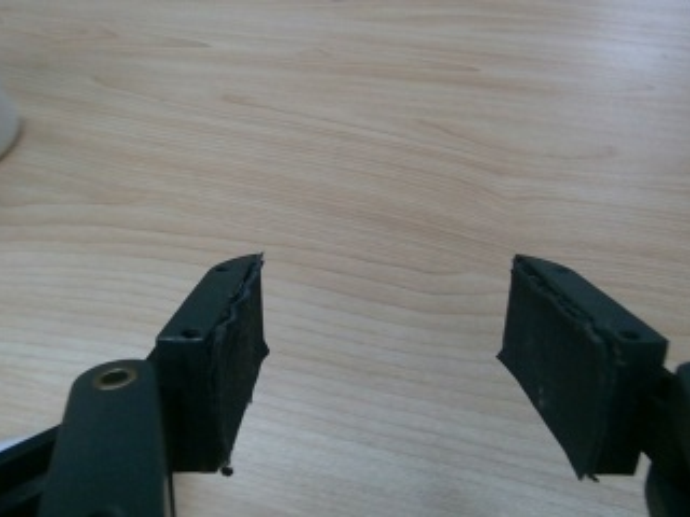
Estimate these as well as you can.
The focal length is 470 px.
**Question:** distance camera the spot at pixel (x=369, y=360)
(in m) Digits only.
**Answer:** 0.170

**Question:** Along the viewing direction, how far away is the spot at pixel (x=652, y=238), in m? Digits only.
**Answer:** 0.198

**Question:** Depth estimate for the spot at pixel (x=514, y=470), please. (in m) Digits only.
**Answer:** 0.145

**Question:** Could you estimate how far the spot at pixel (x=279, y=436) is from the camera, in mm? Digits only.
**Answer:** 155

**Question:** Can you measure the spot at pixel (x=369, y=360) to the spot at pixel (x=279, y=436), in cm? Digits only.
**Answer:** 4.1

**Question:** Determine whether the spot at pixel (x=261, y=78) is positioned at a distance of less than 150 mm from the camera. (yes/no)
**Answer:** No.

